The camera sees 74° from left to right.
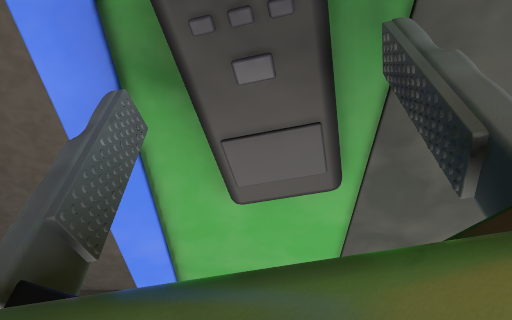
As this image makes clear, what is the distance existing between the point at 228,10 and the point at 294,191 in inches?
4.29

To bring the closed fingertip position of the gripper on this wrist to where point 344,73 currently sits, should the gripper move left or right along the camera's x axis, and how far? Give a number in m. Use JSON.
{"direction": "right", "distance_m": 0.045}

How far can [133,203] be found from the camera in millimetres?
221

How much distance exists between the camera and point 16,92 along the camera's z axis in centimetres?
102.5

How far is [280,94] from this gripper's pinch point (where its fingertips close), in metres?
0.021

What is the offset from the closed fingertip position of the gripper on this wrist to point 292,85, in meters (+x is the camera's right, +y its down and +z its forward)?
(0.018, -0.001, 0.013)

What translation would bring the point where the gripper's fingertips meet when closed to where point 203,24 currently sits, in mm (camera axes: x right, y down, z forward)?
(-19, -20, -8)

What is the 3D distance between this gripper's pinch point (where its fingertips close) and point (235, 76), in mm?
11

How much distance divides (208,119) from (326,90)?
0.058 metres

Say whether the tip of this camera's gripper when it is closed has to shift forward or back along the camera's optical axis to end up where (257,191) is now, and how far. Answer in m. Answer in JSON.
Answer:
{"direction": "forward", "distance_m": 0.060}

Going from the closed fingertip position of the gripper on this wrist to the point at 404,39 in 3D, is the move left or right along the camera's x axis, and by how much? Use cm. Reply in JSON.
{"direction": "right", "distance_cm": 5.1}

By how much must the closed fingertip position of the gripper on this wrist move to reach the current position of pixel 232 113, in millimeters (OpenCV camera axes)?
(-10, 10, 23)

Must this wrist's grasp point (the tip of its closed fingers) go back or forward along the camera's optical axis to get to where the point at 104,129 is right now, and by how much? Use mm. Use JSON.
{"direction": "back", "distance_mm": 19}

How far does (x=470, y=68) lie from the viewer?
0.092m

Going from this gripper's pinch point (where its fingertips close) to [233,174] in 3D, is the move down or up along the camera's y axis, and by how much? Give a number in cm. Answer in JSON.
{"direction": "down", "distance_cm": 4.1}

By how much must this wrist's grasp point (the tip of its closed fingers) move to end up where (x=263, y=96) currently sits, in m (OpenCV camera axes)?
(0.005, 0.003, 0.017)

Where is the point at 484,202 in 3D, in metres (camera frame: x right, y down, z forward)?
(0.056, 0.010, 0.083)

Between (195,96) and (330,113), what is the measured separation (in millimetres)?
66

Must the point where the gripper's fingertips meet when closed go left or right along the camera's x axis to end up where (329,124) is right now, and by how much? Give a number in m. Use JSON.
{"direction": "right", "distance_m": 0.038}

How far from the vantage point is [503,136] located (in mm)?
71
